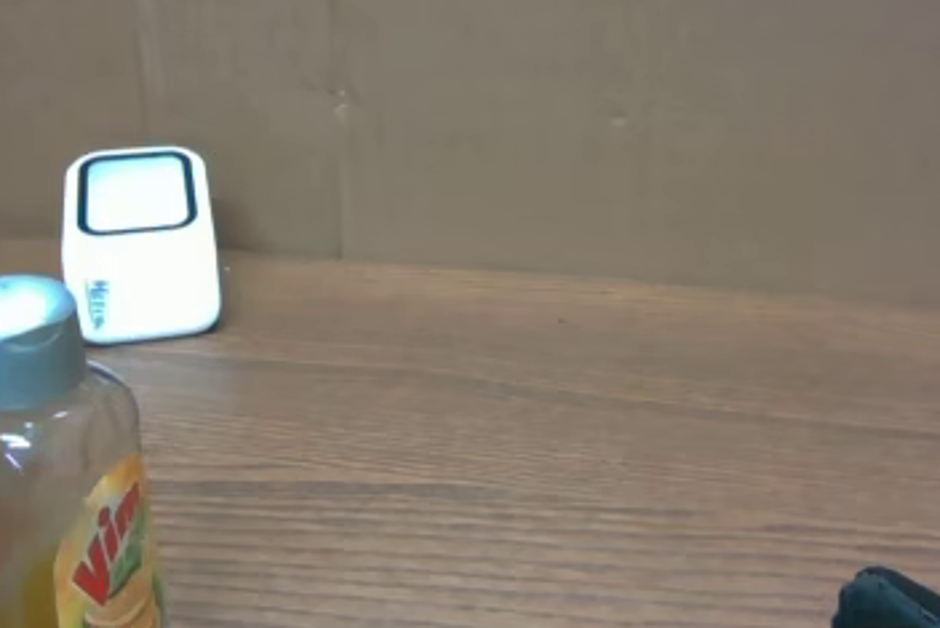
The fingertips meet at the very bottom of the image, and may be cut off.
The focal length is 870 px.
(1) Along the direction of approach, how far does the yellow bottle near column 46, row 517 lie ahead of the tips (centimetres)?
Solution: 10.8 cm.
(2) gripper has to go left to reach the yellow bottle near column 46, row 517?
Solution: Yes.
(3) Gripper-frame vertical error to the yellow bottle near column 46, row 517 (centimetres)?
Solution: 7.6 cm down.
